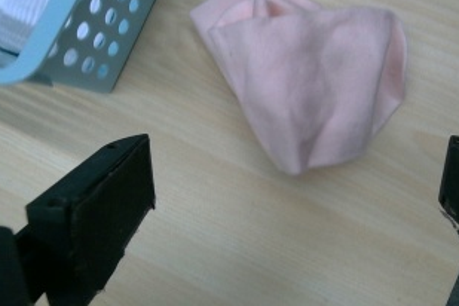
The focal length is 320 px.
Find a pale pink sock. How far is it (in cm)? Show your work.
Pixel: (317, 89)
Endpoints: (240, 101), (394, 15)
Size in pixels = sqrt((394 - 240)^2 + (101 - 15)^2) = 176 px
True size ≈ 10.8 cm
Distance = focal length * true size / size in pixels = 320 * 10.8 / 176 = 19.6 cm
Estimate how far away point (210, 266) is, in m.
0.207
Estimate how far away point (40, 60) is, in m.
0.135
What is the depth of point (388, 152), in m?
0.205
